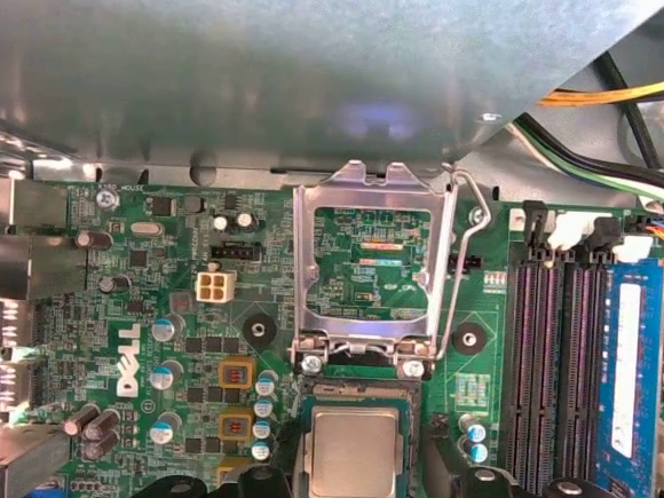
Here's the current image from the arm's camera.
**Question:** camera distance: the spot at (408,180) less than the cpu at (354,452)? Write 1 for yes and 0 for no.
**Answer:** 1

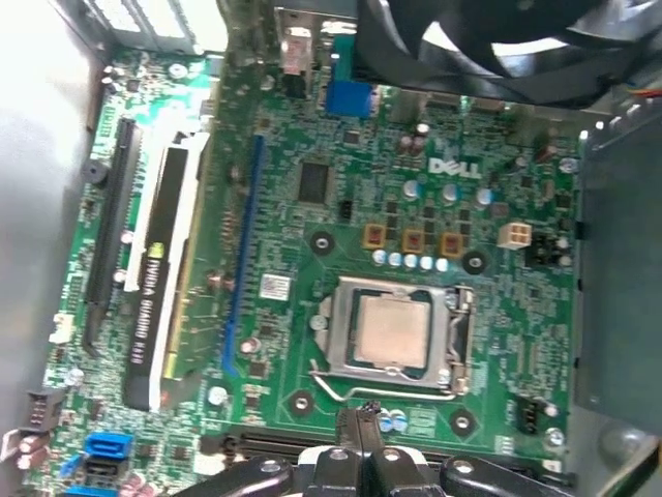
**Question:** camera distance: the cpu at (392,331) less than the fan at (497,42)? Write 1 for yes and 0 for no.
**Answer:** 0

